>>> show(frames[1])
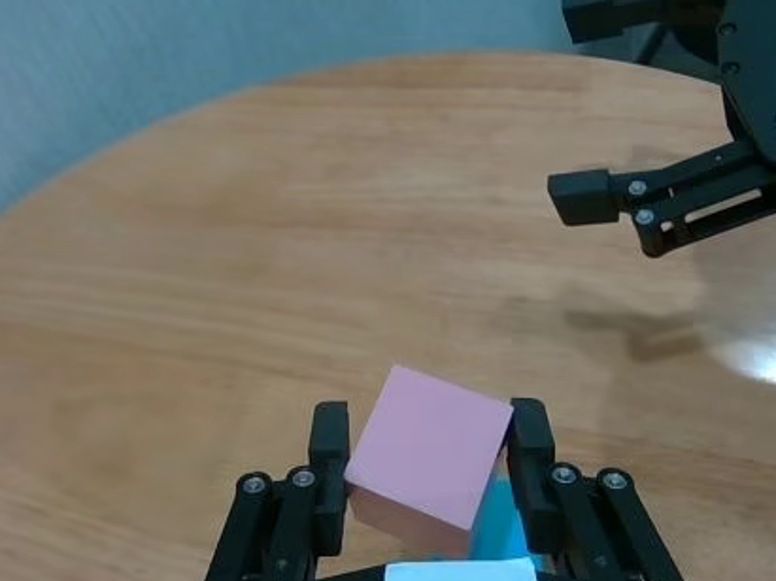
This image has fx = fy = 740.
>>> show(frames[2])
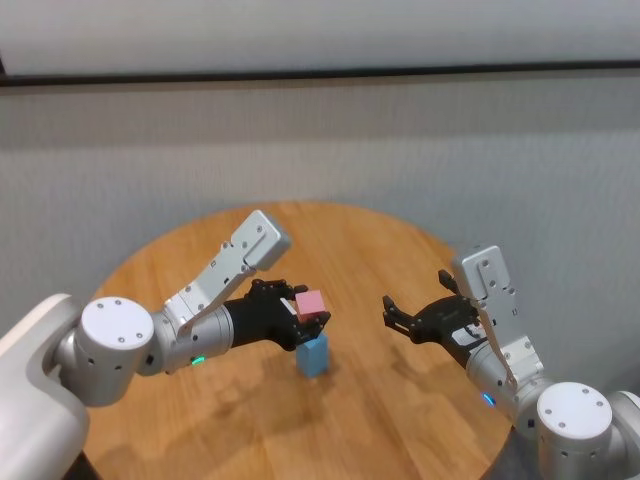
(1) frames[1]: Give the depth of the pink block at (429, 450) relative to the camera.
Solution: ~16.3 cm
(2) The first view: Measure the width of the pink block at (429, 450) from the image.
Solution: ~2.9 cm
